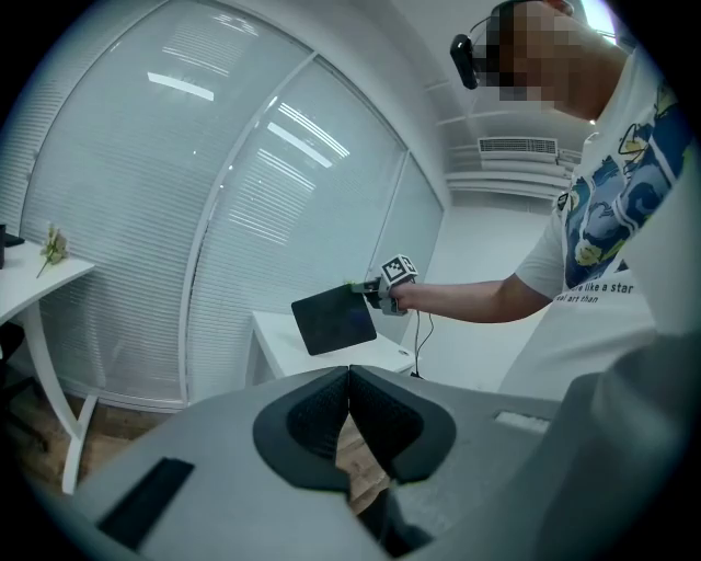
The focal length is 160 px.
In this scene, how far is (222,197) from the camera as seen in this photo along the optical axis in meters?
0.60

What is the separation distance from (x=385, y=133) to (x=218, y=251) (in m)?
1.53

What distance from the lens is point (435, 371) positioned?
6.243 ft

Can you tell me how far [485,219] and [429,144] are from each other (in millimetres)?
1300

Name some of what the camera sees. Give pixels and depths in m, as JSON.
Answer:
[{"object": "desk", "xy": [274, 340], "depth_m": 0.621}]

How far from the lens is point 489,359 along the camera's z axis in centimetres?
155.4

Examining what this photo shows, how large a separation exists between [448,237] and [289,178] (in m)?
2.24

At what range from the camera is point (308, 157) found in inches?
31.72

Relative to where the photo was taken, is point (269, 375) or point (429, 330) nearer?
point (269, 375)

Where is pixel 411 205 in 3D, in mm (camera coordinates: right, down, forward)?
(616, -783, 1577)

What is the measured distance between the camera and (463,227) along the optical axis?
207.6cm

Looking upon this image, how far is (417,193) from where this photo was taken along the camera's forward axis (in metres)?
1.62

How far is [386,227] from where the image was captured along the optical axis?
138.5cm

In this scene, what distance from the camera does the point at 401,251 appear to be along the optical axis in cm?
162.4

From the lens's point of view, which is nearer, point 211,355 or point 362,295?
point 362,295

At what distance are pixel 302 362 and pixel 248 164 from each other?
916 mm

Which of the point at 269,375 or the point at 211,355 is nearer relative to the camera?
the point at 211,355

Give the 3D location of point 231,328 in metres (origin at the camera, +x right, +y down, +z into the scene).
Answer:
(-0.644, 0.255, 0.753)
